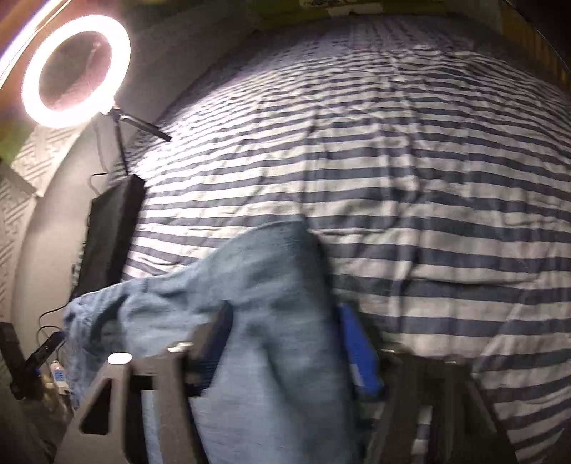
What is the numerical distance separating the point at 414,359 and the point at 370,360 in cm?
1.8

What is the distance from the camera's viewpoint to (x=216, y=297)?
141mm

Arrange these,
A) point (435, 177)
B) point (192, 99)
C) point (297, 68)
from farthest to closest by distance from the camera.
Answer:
point (192, 99) → point (297, 68) → point (435, 177)

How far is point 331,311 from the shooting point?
11.4cm

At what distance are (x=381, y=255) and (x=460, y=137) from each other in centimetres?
13.1

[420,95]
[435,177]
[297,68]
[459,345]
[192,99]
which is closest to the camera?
[459,345]

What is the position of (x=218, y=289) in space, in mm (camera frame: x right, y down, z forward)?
(-45, 30, 141)

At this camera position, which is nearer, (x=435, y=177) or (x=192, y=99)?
(x=435, y=177)

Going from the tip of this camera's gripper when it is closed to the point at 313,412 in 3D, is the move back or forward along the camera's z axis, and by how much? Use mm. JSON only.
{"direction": "back", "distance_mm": 43}

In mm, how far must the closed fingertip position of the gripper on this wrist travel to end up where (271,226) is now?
50

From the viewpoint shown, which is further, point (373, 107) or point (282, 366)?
point (373, 107)

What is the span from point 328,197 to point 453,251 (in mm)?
92

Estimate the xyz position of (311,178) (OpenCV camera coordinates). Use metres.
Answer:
(0.019, -0.052, 0.167)

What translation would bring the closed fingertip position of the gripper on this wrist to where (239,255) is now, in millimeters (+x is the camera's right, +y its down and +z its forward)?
(-31, -29, 11)

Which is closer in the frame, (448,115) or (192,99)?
(448,115)

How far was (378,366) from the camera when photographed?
7.1 cm

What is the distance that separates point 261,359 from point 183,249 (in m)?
0.138

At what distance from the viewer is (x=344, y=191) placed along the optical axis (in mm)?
150

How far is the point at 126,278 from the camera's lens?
0.234 metres

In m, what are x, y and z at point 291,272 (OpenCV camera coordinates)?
(0.002, 0.016, 0.123)

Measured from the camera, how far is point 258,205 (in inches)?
7.01

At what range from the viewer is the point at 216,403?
11.0 cm

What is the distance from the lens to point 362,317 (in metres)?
0.105

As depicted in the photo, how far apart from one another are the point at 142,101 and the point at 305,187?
81.1cm

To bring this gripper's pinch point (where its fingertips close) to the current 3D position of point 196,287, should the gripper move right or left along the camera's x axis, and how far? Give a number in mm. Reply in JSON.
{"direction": "left", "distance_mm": 68}

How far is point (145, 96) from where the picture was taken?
545 millimetres

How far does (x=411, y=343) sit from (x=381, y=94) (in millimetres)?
233
